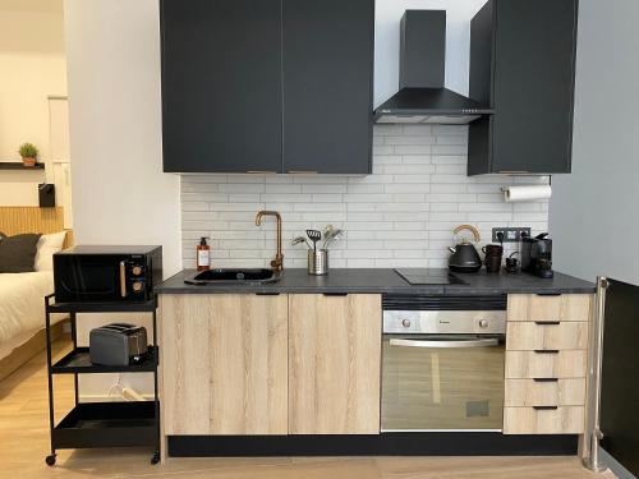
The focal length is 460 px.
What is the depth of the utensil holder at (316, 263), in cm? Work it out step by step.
Endpoints: (319, 248), (318, 275)
True size ≈ 16.3 cm
Size in the image = √((319 − 318)² + (275 − 248)²) = 27 px
Distance = focal length × true size ÷ size in the image = 460 × 16.3 ÷ 27 = 277.7 cm
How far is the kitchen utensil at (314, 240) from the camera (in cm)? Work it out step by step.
Endpoints: (308, 229), (316, 249)
True size ≈ 13.5 cm
Size in the image = √((316 − 308)² + (249 − 229)²) = 22 px
Distance = focal length × true size ÷ size in the image = 460 × 13.5 ÷ 22 = 282.3 cm
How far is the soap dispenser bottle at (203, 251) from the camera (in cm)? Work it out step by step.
Endpoints: (203, 236), (203, 270)
True size ≈ 21.5 cm
Size in the image = 270 − 236 = 34 px
Distance = focal length × true size ÷ size in the image = 460 × 21.5 ÷ 34 = 290.9 cm
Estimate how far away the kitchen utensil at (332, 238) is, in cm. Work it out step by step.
Endpoints: (322, 247), (342, 230)
True size ≈ 16.9 cm
Size in the image = √((342 − 322)² + (247 − 230)²) = 26 px
Distance = focal length × true size ÷ size in the image = 460 × 16.9 ÷ 26 = 299.0 cm
